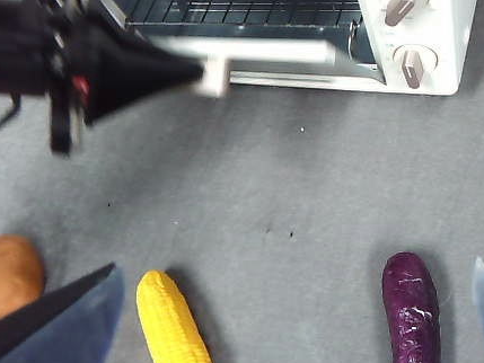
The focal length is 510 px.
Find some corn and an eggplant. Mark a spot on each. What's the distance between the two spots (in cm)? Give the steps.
Corn: pixel (175, 344), depth ≈ 41.4 cm
Eggplant: pixel (414, 351), depth ≈ 36.6 cm
Offset across the image ≈ 18.4 cm
Depth offset = 41.4 − 36.6 = 4.8 cm
Total distance = √(offset across the image² + depth offset²) = √(18.4² + 4.8²) = 19.0 cm
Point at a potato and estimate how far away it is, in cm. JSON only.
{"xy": [7, 275], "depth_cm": 48.4}
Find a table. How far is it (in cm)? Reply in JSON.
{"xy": [308, 192], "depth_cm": 48.7}
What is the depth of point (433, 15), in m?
0.37
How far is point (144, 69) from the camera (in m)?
0.37
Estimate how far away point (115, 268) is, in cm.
13.4
